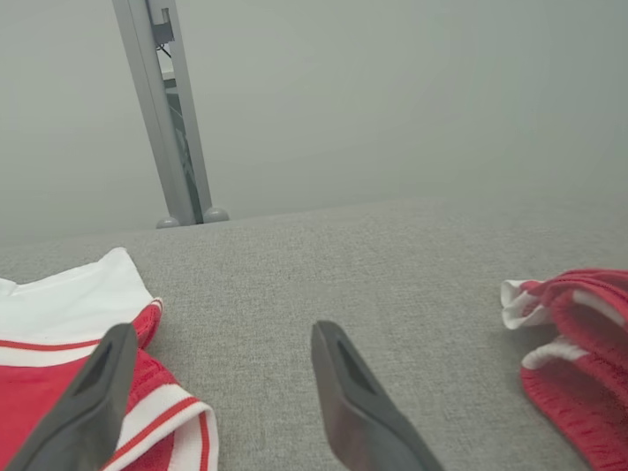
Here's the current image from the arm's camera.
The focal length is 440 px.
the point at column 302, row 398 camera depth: 187 mm.
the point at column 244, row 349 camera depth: 212 mm.
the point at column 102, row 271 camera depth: 260 mm.
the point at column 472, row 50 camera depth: 602 mm.
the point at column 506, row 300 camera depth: 238 mm.
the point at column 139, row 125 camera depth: 576 mm.
